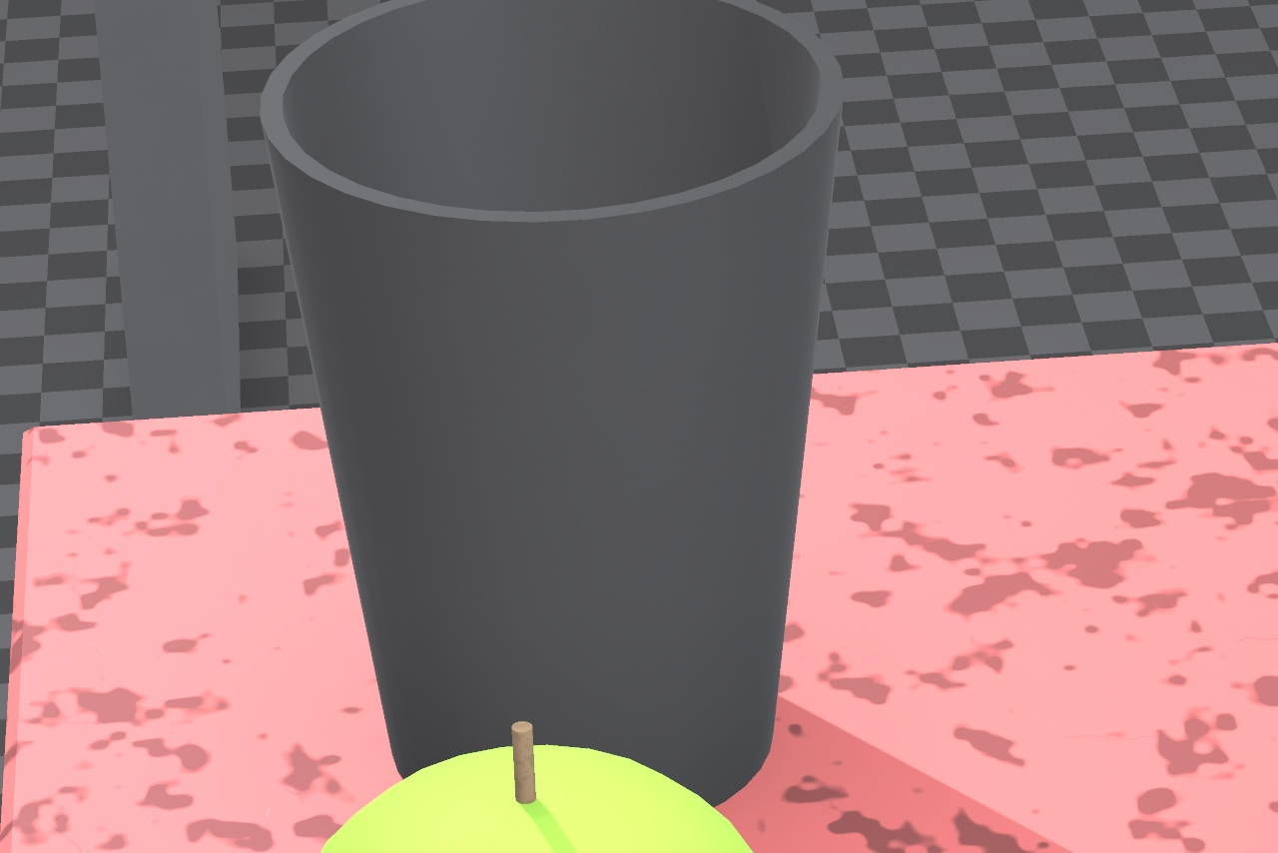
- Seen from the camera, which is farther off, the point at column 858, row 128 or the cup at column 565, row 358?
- The point at column 858, row 128.
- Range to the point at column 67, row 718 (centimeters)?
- 74.9 cm.
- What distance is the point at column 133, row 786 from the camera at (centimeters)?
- 73.3 cm.
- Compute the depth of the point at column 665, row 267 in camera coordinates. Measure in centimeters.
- 66.4 cm.
